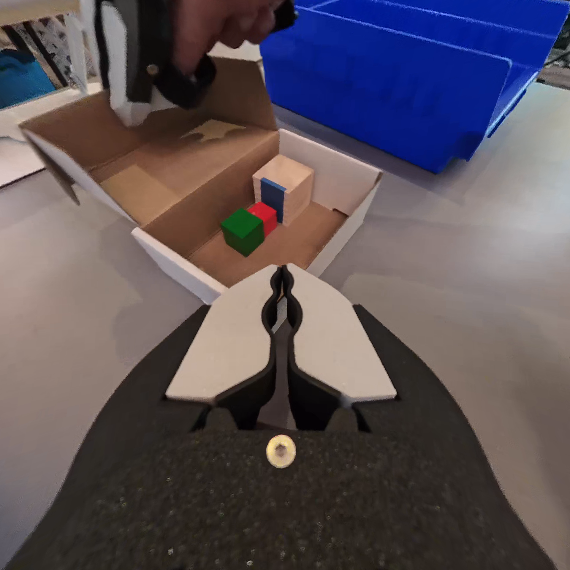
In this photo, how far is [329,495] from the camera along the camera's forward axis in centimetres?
4.3

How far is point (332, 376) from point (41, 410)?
0.19 metres

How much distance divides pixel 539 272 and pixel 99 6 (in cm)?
36.0

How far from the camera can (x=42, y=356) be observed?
167mm

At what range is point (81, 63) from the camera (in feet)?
0.96

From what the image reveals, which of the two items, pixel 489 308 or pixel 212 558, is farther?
pixel 489 308

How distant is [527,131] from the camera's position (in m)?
0.32

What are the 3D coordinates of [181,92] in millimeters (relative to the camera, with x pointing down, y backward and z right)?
(-125, -155, -67)

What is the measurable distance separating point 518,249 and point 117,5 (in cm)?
32.8

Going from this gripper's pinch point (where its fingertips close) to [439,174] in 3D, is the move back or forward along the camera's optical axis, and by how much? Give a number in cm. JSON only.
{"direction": "forward", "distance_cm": 12.9}

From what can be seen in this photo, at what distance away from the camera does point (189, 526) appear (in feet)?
0.13

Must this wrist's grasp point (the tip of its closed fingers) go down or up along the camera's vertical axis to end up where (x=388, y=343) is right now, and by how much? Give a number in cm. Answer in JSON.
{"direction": "down", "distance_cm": 2.9}

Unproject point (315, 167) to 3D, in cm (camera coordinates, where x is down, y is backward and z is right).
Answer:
(-10.6, -21.6, 2.8)

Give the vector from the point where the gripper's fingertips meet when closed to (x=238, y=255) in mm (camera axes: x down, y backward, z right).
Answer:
(-16, -67, -39)

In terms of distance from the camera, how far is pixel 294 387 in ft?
0.24

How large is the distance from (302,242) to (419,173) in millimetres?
171

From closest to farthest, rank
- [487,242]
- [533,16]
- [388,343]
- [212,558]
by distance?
[212,558] < [388,343] < [487,242] < [533,16]

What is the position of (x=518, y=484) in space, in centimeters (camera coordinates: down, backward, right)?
(11.1, -13.3, 13.0)

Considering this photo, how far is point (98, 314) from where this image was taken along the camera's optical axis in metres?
0.18

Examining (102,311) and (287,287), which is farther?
(102,311)

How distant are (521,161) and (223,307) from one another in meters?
0.39

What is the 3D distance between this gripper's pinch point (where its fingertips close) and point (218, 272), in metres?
0.08

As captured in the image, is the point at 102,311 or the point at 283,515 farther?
the point at 102,311

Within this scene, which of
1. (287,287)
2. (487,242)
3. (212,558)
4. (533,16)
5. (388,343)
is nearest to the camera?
(212,558)

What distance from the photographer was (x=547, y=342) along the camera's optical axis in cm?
17.4

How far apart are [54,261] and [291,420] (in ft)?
0.78

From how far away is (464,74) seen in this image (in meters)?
0.20
